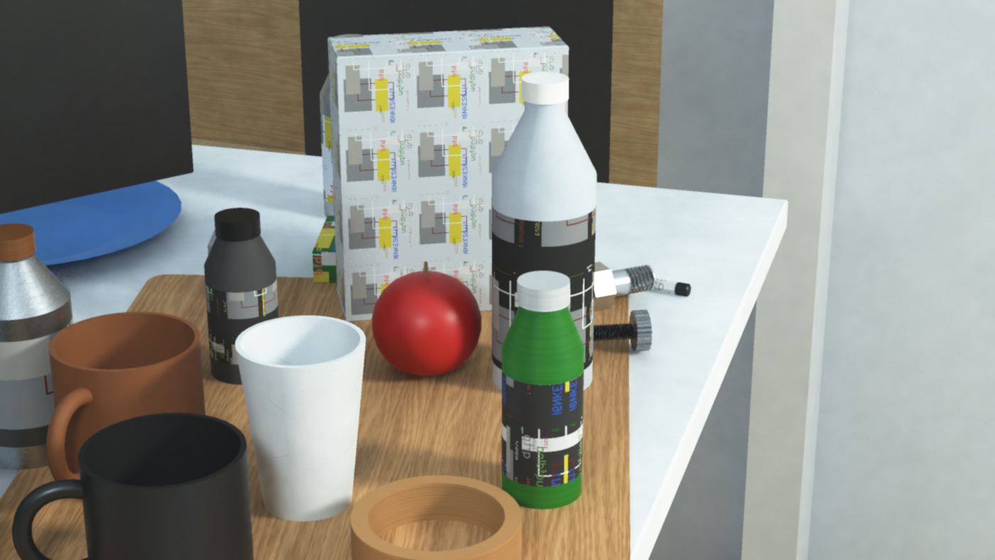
distance from camera to the point at x=362, y=425 (feet)? -> 3.7
Estimate how far from the lens the bottle at x=542, y=396 is. Report lengths in feet. -> 3.3
How far away from the viewer does the bolt at x=620, y=283 sit (feet)? -> 4.3
Checking: how far is the point at x=639, y=345 from my camera right now (feet)? -> 4.0
Calculate the distance from the bottle at x=542, y=396 to the cup at x=303, y=411. Report lengths in feet. -> 0.4
